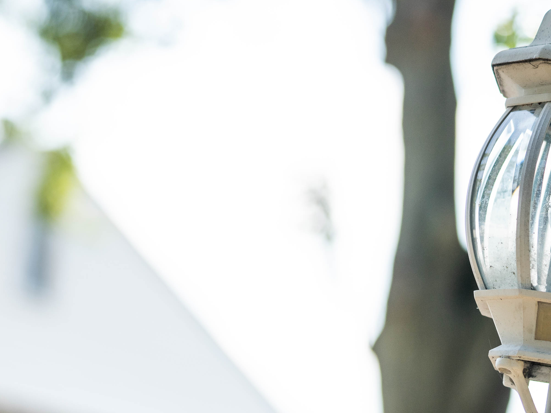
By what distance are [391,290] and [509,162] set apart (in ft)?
13.7

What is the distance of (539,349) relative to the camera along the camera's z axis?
223 centimetres

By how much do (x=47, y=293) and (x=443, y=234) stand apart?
15.0 metres

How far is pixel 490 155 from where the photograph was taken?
7.60 ft

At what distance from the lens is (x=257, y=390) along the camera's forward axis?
2181 cm

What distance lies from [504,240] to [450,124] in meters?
4.61

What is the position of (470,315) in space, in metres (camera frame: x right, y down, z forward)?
(0.96, 0.54, 6.28)

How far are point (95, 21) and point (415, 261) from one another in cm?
426

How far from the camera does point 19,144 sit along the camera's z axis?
995 cm

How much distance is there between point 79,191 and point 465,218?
1085 centimetres

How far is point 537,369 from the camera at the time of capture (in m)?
2.30

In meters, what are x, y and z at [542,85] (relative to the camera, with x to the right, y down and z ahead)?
(0.48, -0.22, 2.29)

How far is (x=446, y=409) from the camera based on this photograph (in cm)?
608

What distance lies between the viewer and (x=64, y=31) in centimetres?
965

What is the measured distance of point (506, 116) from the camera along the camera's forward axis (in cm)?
235

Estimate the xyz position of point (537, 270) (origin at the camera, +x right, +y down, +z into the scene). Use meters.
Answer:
(0.45, 0.11, 2.19)

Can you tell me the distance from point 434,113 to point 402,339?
127cm

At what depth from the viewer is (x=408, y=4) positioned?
22.7 feet
